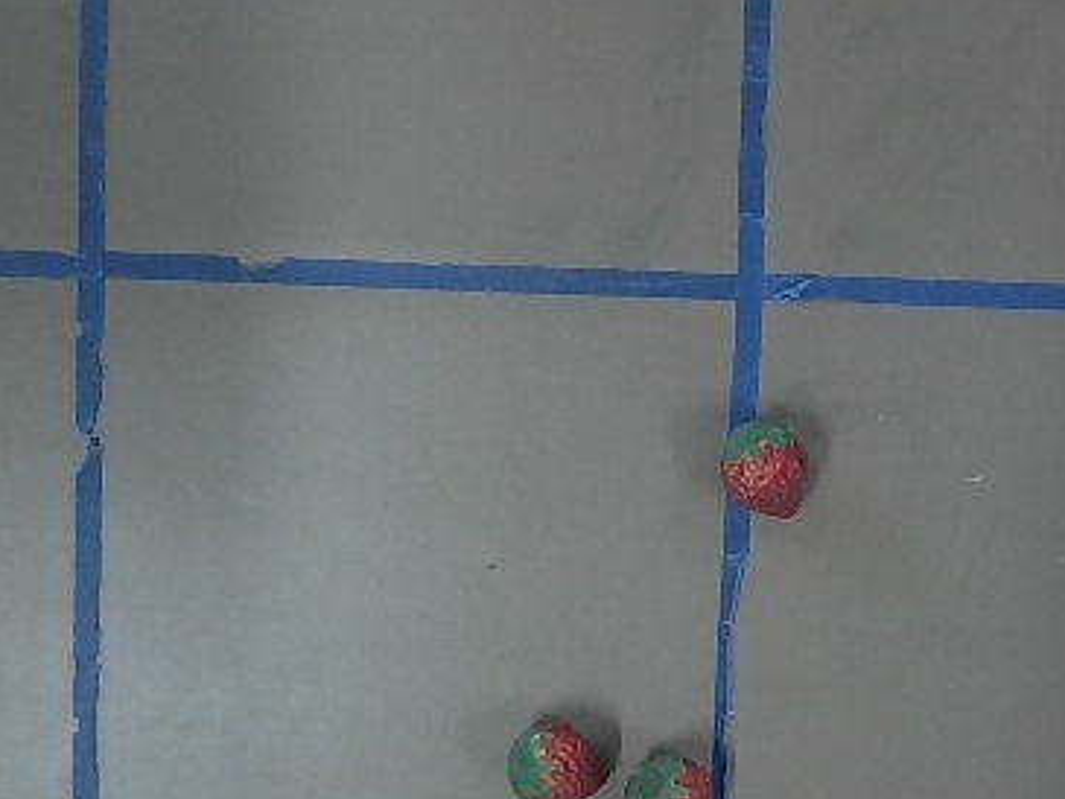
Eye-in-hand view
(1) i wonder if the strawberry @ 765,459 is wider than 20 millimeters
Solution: Yes
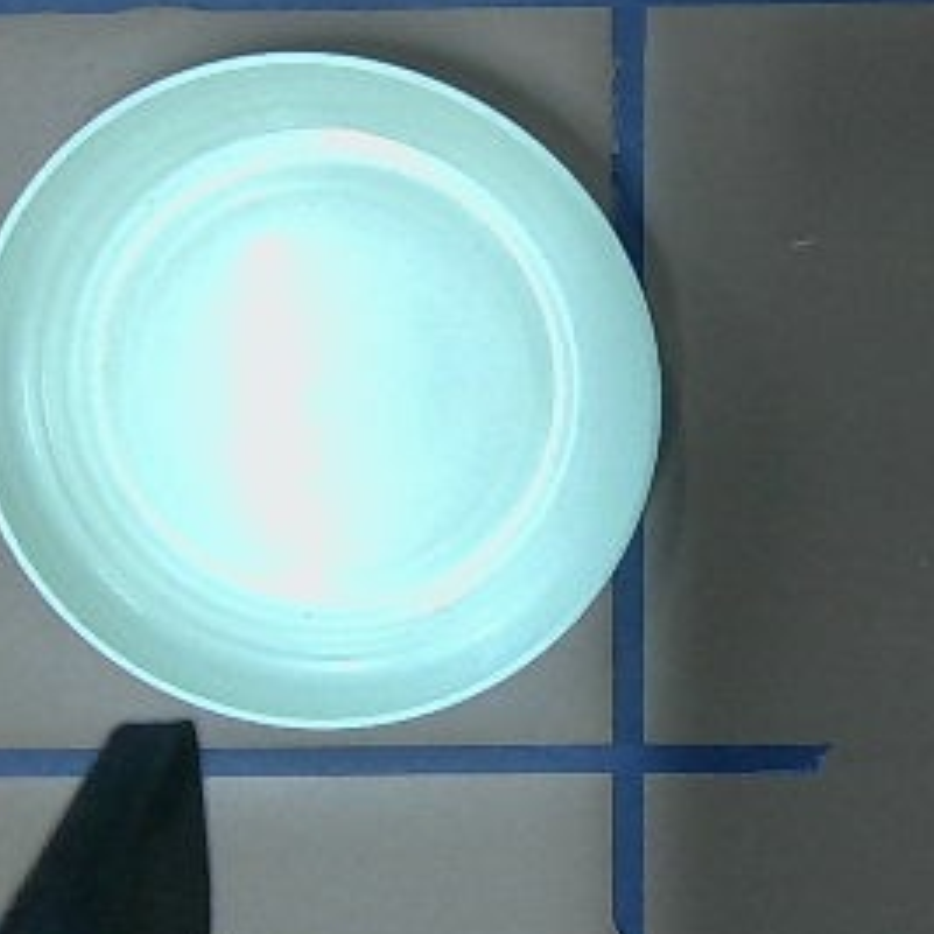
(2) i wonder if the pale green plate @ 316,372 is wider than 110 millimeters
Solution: Yes
